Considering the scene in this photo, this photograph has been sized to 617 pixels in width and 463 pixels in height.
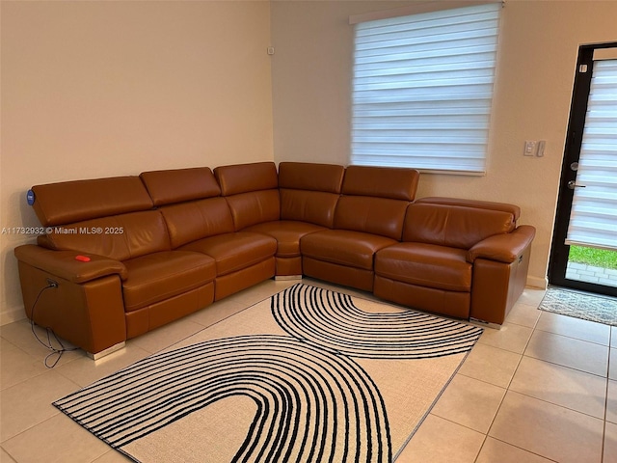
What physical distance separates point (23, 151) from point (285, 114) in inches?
108

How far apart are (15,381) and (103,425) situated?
0.76m

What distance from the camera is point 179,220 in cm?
359

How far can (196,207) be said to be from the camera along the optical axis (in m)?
3.77

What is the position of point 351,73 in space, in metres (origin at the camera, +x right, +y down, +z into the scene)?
(0.45, -1.64, 4.38)

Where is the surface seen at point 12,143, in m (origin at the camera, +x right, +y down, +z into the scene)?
(-2.05, -0.61, 2.91)

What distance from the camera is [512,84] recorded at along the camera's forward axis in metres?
3.55

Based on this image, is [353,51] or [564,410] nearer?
[564,410]

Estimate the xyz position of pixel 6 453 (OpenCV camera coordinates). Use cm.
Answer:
(-133, 98, 186)

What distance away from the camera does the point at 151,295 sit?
2.77 m

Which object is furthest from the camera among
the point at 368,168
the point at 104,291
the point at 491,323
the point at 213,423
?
the point at 368,168

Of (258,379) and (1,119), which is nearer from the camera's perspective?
(258,379)

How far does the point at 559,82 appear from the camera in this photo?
335 cm

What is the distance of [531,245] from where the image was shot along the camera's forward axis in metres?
3.68

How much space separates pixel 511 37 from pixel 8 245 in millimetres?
4225

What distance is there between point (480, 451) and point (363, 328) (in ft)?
4.04

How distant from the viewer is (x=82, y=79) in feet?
10.6

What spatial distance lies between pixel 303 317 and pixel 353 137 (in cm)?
217

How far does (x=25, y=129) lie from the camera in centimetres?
297

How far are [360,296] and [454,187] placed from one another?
55.1 inches

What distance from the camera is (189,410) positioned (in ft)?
7.02

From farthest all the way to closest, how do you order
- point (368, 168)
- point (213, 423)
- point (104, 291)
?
point (368, 168) → point (104, 291) → point (213, 423)

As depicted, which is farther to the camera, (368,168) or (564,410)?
(368,168)
